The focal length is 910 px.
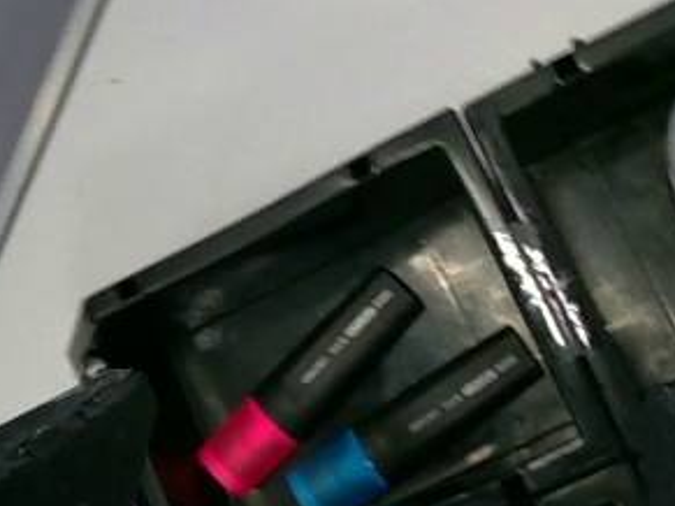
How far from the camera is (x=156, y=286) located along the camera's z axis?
30.7cm

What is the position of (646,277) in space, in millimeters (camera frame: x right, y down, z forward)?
(118, 9, 338)

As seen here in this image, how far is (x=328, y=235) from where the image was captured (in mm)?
332

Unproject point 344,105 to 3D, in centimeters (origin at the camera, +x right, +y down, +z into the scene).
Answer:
(0.4, -6.0, 38.1)

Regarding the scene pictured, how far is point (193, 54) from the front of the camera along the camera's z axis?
1.323 feet

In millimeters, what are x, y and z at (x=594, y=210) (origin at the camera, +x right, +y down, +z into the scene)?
(100, -17, 346)

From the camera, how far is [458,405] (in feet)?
1.110

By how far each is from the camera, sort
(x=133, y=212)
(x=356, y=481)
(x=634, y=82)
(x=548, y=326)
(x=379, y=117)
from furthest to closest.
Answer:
(x=133, y=212) > (x=379, y=117) > (x=356, y=481) > (x=634, y=82) > (x=548, y=326)

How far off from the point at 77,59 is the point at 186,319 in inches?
5.54

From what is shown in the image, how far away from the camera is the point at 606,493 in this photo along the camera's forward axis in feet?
0.850

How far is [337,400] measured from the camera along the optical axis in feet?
1.165

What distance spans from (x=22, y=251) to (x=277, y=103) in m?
0.132

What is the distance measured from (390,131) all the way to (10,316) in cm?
18.7

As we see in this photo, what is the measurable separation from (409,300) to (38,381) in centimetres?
17.0

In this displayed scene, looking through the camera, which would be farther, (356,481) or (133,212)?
(133,212)

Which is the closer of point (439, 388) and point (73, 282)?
point (439, 388)

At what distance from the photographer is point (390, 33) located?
1.244ft

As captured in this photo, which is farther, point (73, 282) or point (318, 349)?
point (73, 282)

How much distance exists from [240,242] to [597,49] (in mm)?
128

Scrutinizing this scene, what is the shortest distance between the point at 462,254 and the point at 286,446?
101 millimetres

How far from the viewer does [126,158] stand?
0.406m

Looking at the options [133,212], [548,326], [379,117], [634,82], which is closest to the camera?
[548,326]

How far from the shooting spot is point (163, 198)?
399 mm
